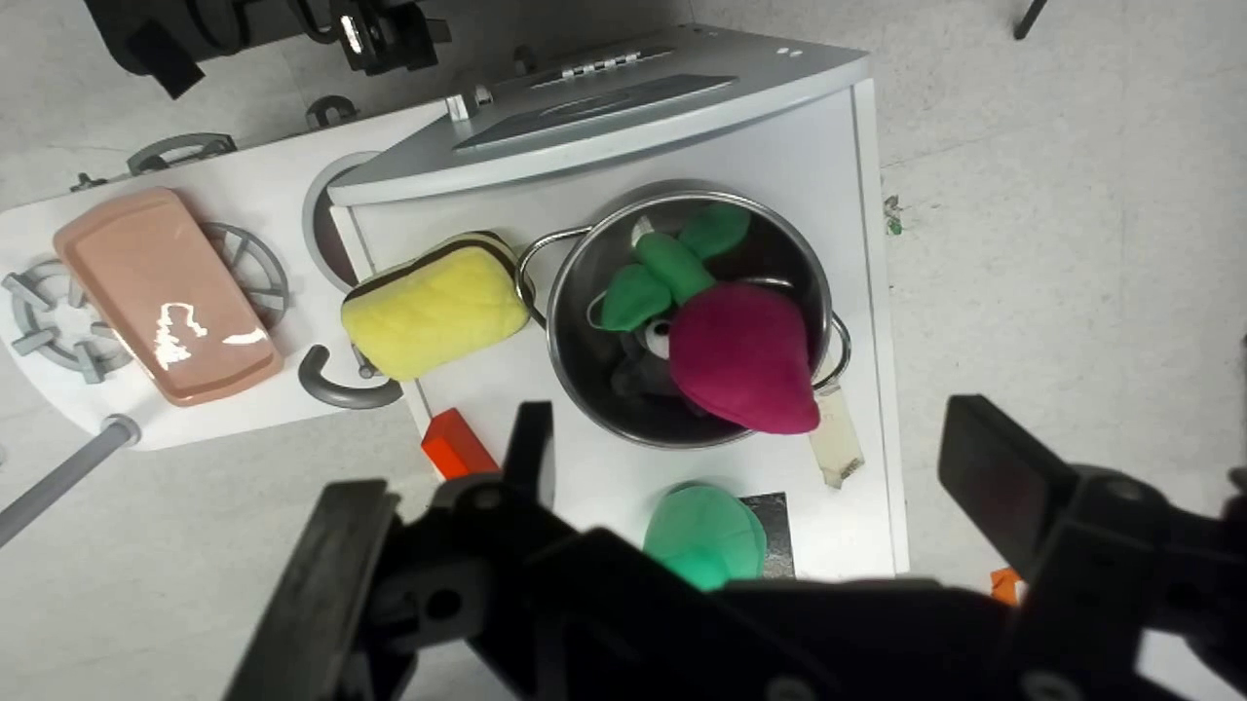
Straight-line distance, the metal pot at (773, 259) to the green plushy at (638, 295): 2.6in.
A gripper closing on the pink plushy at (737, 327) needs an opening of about 2.3in.
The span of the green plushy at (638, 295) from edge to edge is 1.2in.
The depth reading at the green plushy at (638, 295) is 12.6in.
